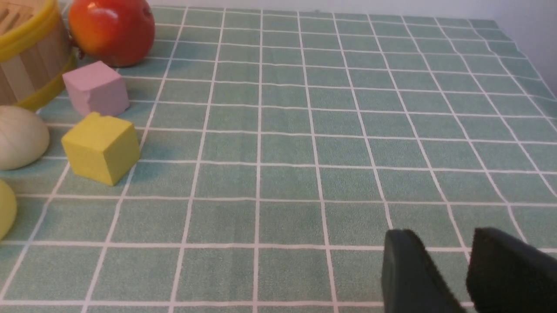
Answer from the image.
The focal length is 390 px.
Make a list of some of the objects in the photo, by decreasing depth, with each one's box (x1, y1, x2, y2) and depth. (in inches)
- red apple: [68, 0, 155, 67]; 14.1 in
- yellow wooden container: [0, 0, 76, 111]; 12.9 in
- pink cube: [63, 61, 130, 117]; 12.6 in
- white egg: [0, 106, 50, 170]; 11.2 in
- yellow cube: [61, 112, 141, 186]; 10.5 in
- yellow round object: [0, 180, 17, 240]; 9.7 in

